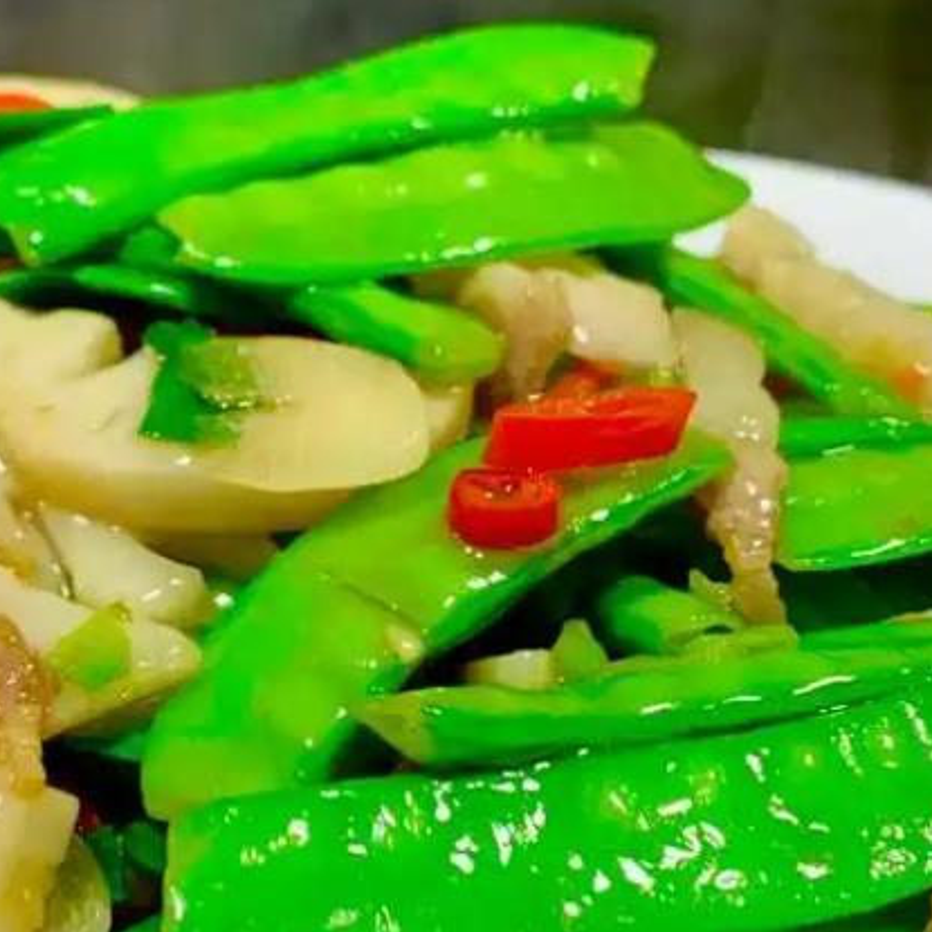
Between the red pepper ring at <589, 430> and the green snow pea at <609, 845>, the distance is 0.041 m.
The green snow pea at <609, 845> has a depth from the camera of 0.226 m.
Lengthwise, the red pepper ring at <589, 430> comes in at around 0.018 m.
